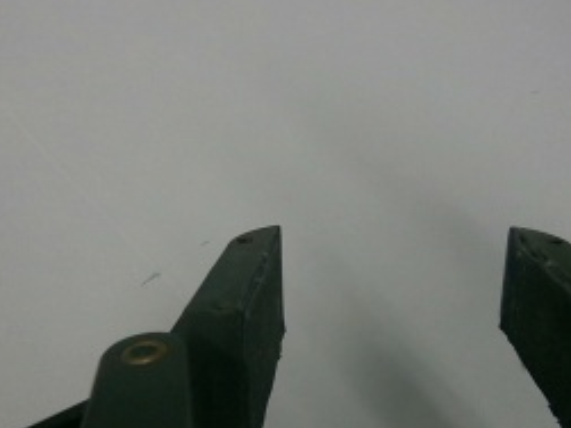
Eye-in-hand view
1. i need the depth for pixel 149,151
[mm] Leave out the unit.
173
2. i need the depth for pixel 48,301
[mm] Leave out the unit.
155
3. i need the depth for pixel 483,249
[mm] Leave out the unit.
146
